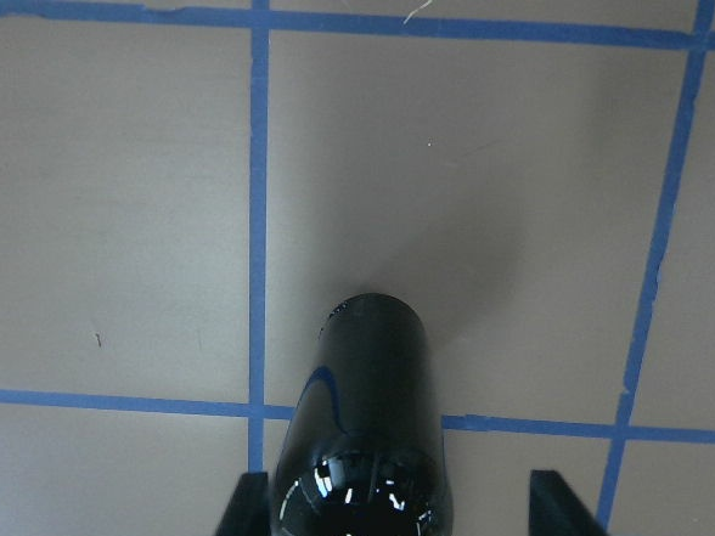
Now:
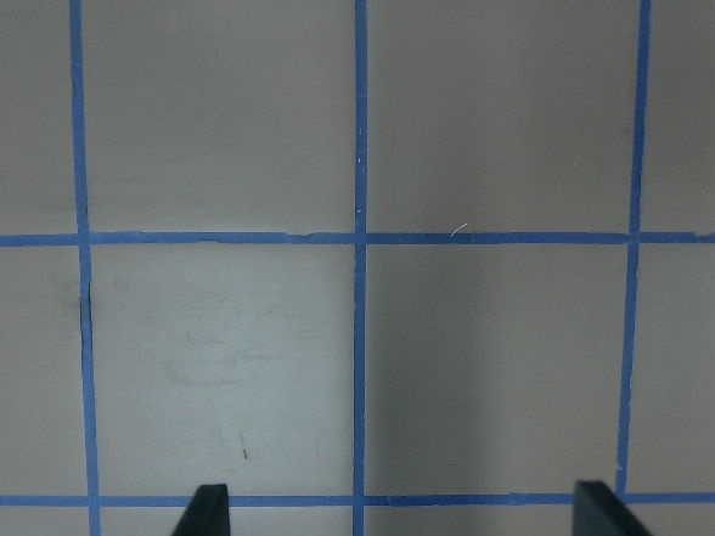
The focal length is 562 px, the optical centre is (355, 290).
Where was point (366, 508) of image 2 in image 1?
[267, 422]
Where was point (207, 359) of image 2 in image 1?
[34, 200]
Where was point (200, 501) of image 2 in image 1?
on the gripper
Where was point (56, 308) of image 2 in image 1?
out of view
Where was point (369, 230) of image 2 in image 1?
[273, 6]
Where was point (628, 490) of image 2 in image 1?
[632, 421]
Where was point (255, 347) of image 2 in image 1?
[104, 186]
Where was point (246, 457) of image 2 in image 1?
[99, 344]
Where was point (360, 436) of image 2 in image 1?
[258, 326]
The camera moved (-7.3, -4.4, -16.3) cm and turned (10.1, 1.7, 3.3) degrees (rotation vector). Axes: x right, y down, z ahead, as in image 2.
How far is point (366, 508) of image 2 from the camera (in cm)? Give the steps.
In image 1: (267, 422)
Lens distortion: small
Without the rotation = (267, 422) rotated by (-10.1, -1.7, -3.3) degrees = (255, 539)
Disparity in x = 255 - 366 = -111 px
Pixels from centre = 255 - 355 = -100 px
Depth = (focal length · move right - pixels from centre · move ahead) / disparity = (562 · (-7.3) - (-100) · (-16.3)) / (-111) = (-4102.6 - 1630) / (-111) = -5732.6 / (-111) = 51.6 cm
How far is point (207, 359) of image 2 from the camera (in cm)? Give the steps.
In image 1: (34, 200)
Lens distortion: small
Without the rotation = (34, 200) rotated by (-10.1, -1.7, -3.3) degrees = (13, 318)
Disparity in x = 13 - 207 = -194 px
Pixels from centre = 13 - 355 = -342 px
Depth = (focal length · move right - pixels from centre · move ahead) / disparity = (562 · (-7.3) - (-342) · (-16.3)) / (-194) = (-4102.6 - 5574.6) / (-194) = -9677.2 / (-194) = 49.9 cm
